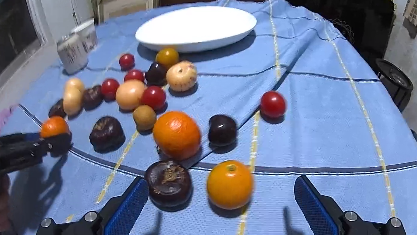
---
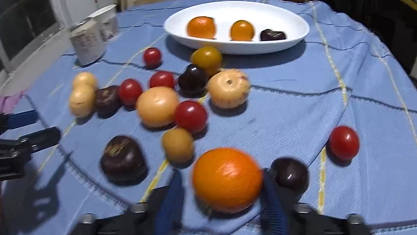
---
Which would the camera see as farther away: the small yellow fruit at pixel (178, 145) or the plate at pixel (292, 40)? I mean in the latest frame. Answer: plate
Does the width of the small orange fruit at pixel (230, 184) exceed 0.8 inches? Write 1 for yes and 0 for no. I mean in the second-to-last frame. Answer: 1
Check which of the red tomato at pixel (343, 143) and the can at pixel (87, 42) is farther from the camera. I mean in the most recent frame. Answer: can
